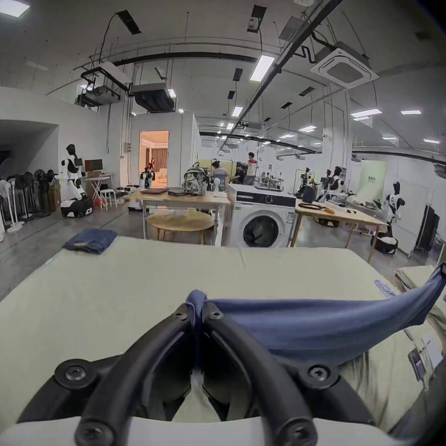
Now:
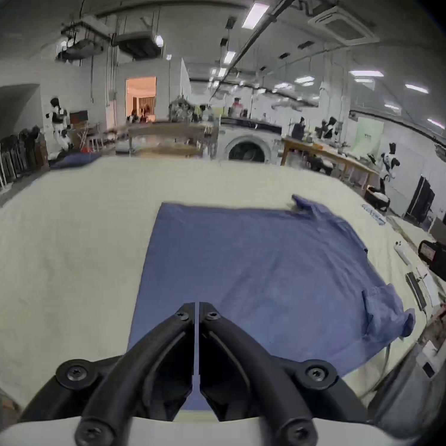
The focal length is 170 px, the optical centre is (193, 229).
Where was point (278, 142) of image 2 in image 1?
[291, 214]
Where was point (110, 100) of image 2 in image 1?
[124, 151]
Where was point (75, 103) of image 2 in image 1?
[91, 150]
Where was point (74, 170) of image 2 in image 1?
[90, 257]
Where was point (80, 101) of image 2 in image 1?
[96, 149]
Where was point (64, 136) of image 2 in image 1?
[78, 186]
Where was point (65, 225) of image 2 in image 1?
[95, 351]
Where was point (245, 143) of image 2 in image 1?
[260, 217]
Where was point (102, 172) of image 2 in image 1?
[121, 268]
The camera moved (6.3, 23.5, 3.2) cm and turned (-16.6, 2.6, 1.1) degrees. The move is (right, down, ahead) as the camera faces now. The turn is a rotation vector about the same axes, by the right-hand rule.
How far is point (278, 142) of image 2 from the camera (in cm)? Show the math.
In image 1: (291, 214)
Lens distortion: too large to triangulate
Depth by eye ≈ 129.0 cm
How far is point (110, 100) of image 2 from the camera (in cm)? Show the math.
In image 1: (124, 151)
Lens distortion: too large to triangulate
Depth by eye ≈ 421.0 cm
